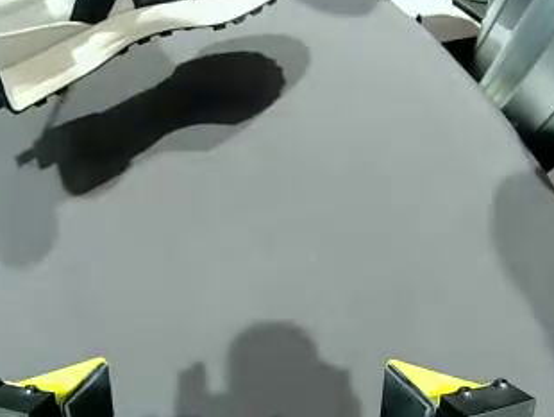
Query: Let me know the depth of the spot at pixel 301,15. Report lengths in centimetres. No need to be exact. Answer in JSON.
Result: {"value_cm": 45}
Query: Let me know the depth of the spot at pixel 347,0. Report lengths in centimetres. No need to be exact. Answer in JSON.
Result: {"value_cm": 48}
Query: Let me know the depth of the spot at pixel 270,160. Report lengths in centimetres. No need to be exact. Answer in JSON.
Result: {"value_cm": 35}
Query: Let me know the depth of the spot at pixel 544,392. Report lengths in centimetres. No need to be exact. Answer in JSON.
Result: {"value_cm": 27}
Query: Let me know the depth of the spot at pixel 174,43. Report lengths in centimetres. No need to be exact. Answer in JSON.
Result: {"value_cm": 40}
